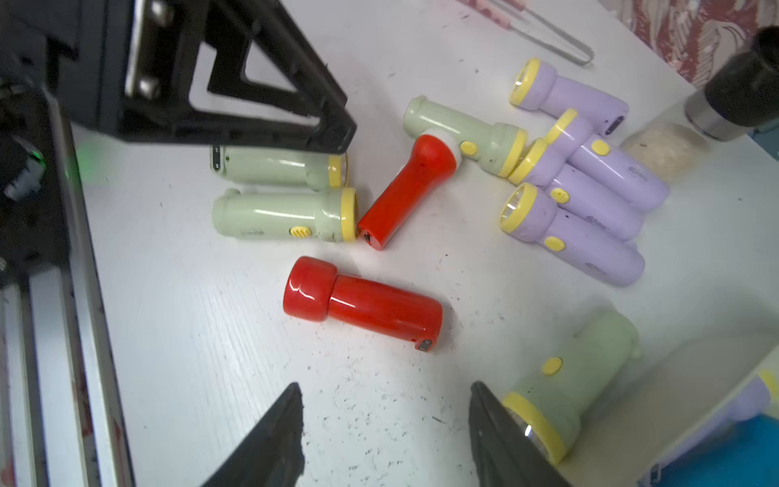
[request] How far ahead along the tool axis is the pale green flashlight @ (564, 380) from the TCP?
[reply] 7.3 cm
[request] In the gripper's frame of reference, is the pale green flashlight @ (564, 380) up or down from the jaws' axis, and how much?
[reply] down by 8.4 cm
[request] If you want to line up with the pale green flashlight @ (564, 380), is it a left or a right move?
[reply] right
